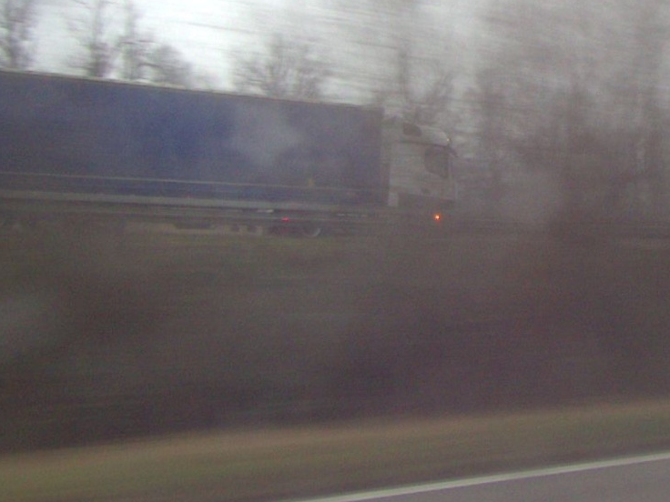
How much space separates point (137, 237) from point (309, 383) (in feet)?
10.3

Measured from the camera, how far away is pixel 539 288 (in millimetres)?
11509

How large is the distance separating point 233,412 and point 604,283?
17.9 ft

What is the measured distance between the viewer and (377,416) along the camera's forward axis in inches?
441

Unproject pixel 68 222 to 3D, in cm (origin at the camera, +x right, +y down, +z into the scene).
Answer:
(-275, -29, 992)

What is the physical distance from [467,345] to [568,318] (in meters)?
2.41

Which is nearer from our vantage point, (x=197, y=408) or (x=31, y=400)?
(x=31, y=400)

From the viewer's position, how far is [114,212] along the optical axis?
33.8ft

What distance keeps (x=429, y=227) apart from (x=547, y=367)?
2350 mm

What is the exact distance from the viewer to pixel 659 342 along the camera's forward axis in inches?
496

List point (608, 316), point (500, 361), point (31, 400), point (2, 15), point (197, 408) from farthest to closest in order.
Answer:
point (608, 316) → point (500, 361) → point (2, 15) → point (197, 408) → point (31, 400)

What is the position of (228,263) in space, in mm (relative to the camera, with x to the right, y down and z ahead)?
(-1169, 133, 10409)

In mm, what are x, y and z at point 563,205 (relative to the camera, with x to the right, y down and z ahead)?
(3135, -599, 12021)

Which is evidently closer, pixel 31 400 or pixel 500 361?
pixel 31 400

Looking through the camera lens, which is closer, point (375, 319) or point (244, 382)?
point (244, 382)

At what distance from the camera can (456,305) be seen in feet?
35.5

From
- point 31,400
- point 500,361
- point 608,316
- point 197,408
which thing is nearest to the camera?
point 31,400

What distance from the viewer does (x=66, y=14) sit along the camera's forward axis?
32.1 ft

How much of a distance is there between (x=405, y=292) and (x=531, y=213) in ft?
6.62

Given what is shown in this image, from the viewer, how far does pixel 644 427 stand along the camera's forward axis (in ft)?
22.6

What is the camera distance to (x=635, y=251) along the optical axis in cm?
1247

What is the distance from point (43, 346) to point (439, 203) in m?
4.85

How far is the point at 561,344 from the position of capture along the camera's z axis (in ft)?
37.4
